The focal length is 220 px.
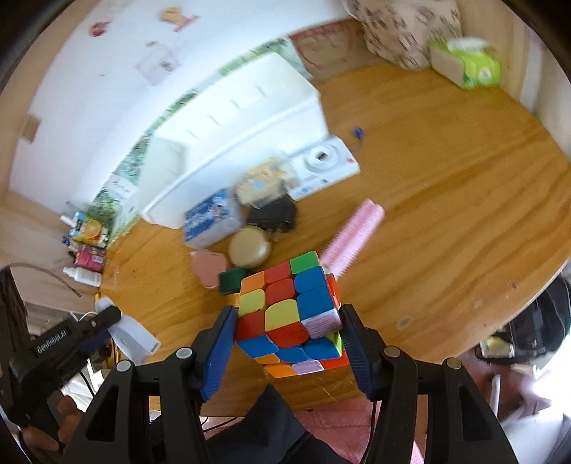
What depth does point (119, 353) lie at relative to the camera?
35.2 centimetres

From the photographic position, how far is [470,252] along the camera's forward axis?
171mm

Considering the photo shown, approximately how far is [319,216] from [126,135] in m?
0.478

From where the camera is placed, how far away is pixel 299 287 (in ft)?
0.387

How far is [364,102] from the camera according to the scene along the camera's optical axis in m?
0.275

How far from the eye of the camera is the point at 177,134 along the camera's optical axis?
39.3cm

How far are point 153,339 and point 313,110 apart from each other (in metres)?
0.301

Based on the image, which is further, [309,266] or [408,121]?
[408,121]

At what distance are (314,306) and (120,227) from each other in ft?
2.067

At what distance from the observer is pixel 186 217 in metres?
0.300

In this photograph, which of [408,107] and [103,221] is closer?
[408,107]

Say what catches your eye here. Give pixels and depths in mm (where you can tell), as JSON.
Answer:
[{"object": "green tissue box", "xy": [468, 64]}, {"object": "pink comb", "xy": [353, 232], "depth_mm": 207}, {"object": "round beige case", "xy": [249, 252], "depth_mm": 257}, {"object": "blue tissue pack", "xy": [211, 218], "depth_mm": 275}, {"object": "black adapter", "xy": [273, 214], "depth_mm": 245}]

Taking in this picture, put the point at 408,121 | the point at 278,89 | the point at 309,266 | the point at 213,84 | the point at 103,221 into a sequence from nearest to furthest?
the point at 309,266, the point at 408,121, the point at 213,84, the point at 278,89, the point at 103,221

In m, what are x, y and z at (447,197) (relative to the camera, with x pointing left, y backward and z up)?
(-0.177, -0.195, 0.061)

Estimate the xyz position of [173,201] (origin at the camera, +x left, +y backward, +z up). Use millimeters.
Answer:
(165, -277, 72)

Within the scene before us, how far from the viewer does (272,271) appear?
14.1 centimetres

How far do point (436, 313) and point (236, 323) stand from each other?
0.596 feet

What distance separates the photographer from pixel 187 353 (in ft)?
0.241
